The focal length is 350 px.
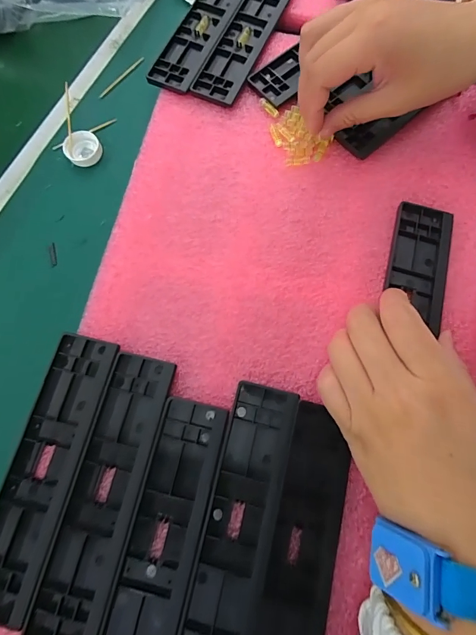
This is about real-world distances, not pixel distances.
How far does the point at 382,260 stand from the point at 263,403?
13.9 centimetres

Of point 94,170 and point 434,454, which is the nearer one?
point 434,454

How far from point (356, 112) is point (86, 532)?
0.333 meters

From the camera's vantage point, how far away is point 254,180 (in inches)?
11.01

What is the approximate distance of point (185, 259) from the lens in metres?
0.274

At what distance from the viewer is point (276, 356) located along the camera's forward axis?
0.260 meters

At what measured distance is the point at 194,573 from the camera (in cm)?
24.3

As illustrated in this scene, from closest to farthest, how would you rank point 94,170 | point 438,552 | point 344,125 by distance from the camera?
point 438,552 → point 344,125 → point 94,170

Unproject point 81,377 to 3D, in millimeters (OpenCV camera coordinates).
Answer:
(-105, 34, 262)

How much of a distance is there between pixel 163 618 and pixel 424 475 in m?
0.171

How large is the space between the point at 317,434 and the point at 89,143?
30.9cm

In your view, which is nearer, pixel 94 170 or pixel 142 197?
pixel 142 197

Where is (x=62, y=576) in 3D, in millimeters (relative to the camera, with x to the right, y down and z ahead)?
(-102, 146, 252)

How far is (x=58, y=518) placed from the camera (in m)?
0.253

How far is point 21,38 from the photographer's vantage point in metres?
0.368

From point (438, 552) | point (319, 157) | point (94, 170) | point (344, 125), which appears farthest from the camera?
point (94, 170)

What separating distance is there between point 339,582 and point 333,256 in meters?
0.206

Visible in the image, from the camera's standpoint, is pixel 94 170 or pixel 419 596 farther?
pixel 94 170

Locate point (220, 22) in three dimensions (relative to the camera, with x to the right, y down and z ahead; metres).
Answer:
(-0.017, -0.289, 0.296)

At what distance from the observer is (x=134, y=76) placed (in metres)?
0.322

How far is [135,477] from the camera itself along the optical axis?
251 mm

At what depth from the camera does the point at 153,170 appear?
0.935 feet

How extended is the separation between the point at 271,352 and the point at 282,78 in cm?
24.2
